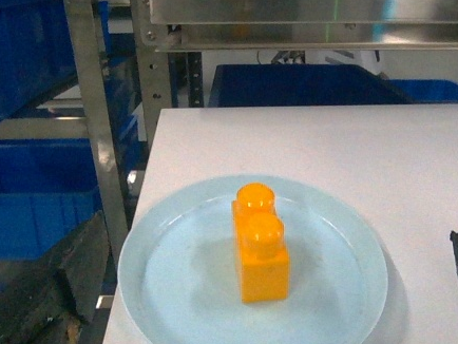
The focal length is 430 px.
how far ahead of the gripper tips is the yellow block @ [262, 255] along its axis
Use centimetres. ~11 cm
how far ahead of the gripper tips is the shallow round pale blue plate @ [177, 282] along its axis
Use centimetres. ~13 cm
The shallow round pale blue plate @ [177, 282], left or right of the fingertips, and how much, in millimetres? left: 50 mm
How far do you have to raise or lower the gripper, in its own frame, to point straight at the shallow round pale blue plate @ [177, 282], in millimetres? down: 160 mm
